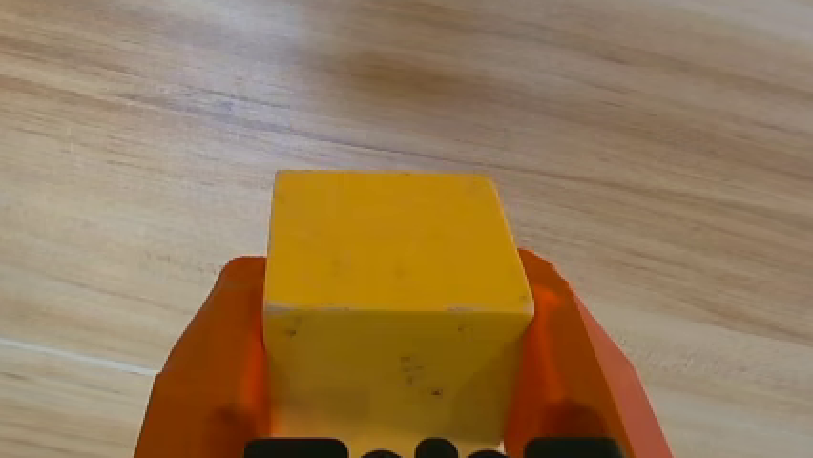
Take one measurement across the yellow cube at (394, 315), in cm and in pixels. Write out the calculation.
Real size: about 4.0 cm
Endpoints: (264, 315), (531, 315)
Size in the image = 531 - 264 = 267 px
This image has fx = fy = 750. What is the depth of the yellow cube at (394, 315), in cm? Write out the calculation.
Distance from the camera = focal length * real size / size in the image = 750 * 4.0 / 267 = 11.2 cm
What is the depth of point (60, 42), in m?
0.21
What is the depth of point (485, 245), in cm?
12.4
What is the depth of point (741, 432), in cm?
26.7
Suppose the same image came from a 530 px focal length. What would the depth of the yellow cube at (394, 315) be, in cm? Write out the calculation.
Distance from the camera = focal length * real size / size in the image = 530 * 4.0 / 267 = 7.9 cm
